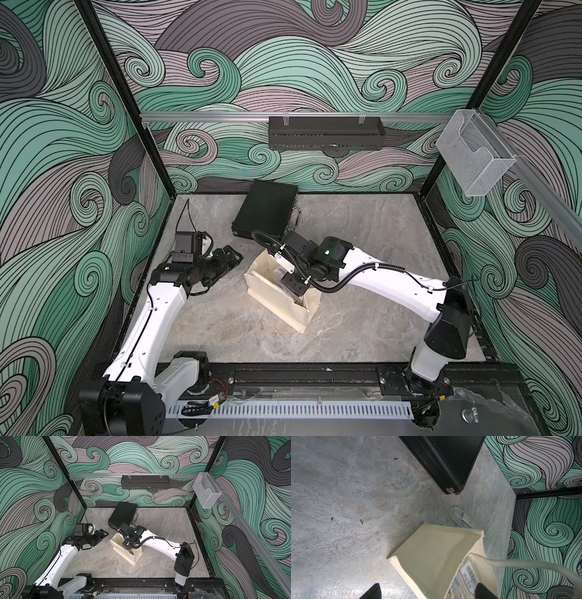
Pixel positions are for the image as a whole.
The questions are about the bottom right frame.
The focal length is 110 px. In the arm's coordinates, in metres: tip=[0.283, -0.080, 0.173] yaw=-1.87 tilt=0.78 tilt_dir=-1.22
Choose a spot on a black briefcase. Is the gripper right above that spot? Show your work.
Black briefcase: pixel (443, 451)
Where the gripper would land: (377, 548)
Gap right in the image: about 0.121 m
Gap up in the image: about 0.193 m
Image right, in the arm's axes = (cos(yaw), sin(yaw)) = (cos(-1.87), sin(-1.87)) = (-0.295, -0.956)
Image up, in the arm's axes = (-sin(yaw), cos(yaw)) = (0.956, -0.295)
Move = gap right * image right + gap up * image up = 0.121 * (-0.295, -0.956) + 0.193 * (0.956, -0.295) = (0.149, -0.173) m
Goal = tip + move = (0.283, -0.080) + (0.149, -0.173) = (0.432, -0.253) m
Length of the move = sqrt(0.149^2 + (-0.173)^2) = 0.228 m
Lined up (within 0.02 m)? 0.228 >= 0.02, so no
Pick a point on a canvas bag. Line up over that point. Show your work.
Canvas bag: pixel (431, 553)
Where the gripper would land: (377, 548)
Gap right in the image: about 0.069 m
Gap up in the image: about -0.002 m
Image right, in the arm's axes = (cos(yaw), sin(yaw)) = (cos(-1.87), sin(-1.87)) = (-0.295, -0.956)
Image up, in the arm's axes = (-sin(yaw), cos(yaw)) = (0.956, -0.295)
Move = gap right * image right + gap up * image up = 0.069 * (-0.295, -0.956) + (-0.002) * (0.956, -0.295) = (-0.022, -0.065) m
Goal = tip + move = (0.283, -0.080) + (-0.022, -0.065) = (0.261, -0.145) m
Length of the move = sqrt((-0.022)^2 + (-0.065)^2) = 0.069 m
Lined up before the move (within 0.02 m)? 0.069 >= 0.02, so no
